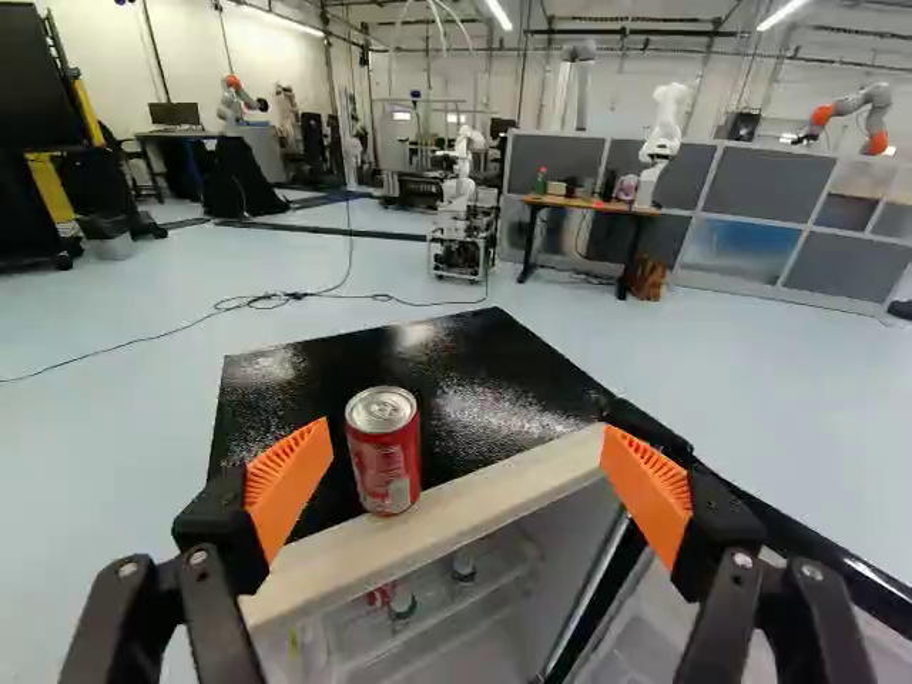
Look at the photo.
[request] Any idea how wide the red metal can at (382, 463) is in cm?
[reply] 5.4
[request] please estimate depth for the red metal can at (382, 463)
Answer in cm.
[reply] 26.4
